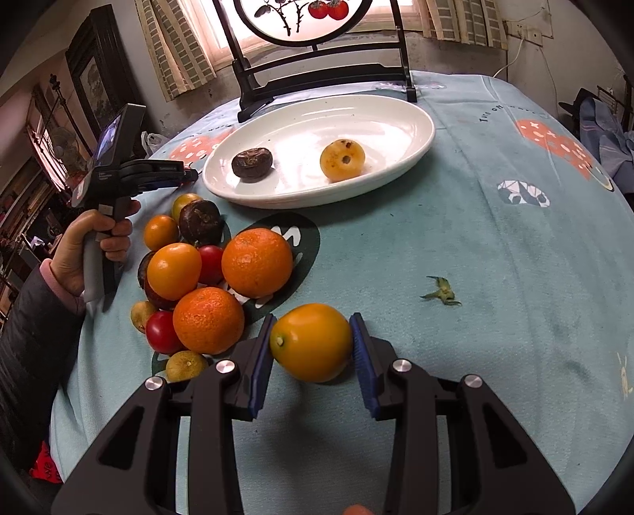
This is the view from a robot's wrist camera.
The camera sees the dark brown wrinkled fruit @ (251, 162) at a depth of 22.7 cm.
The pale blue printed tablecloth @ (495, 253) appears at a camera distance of 12.7 cm.
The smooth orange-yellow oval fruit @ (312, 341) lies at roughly 9.4 cm from the camera.
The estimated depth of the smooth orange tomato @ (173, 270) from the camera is 13.0 cm.
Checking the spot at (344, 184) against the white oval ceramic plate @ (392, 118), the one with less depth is the spot at (344, 184).
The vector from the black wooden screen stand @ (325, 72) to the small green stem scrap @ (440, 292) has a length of 47.9 cm.
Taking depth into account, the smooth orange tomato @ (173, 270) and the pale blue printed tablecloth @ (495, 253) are 20.4 cm apart.
